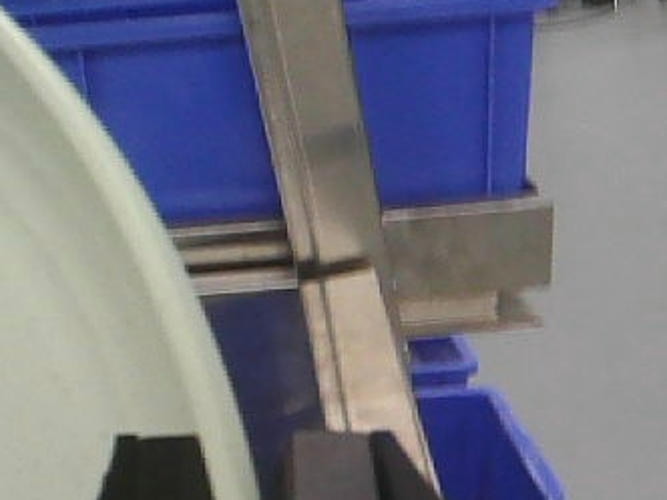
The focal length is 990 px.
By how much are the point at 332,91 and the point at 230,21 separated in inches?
3.75

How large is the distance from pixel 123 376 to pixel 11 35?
0.157 ft

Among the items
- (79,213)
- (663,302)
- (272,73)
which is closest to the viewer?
(79,213)

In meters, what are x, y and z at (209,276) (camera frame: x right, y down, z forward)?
(-0.089, 0.019, 0.706)

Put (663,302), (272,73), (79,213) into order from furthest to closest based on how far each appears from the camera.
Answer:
(663,302)
(272,73)
(79,213)

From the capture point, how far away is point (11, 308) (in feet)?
0.477

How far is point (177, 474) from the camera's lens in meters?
0.104

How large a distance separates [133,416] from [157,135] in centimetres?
59.0

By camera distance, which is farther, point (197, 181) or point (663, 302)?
point (663, 302)

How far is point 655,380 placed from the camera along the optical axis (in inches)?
67.53

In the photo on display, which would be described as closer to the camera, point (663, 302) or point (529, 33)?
point (529, 33)

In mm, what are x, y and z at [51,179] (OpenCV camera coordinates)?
(-38, -10, 132)

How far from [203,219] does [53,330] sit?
0.594m

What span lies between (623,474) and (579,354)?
0.353 metres

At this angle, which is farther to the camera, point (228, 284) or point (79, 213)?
point (228, 284)

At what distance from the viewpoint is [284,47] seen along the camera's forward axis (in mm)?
626

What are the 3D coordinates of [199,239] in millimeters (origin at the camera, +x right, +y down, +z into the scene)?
(-98, -7, 718)

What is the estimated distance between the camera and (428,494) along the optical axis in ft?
0.331

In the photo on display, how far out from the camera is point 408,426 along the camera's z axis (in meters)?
0.516

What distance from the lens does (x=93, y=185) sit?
11.7 centimetres

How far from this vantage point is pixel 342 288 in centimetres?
67.7

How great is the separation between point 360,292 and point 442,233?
0.085 metres

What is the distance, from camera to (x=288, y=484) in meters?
0.101
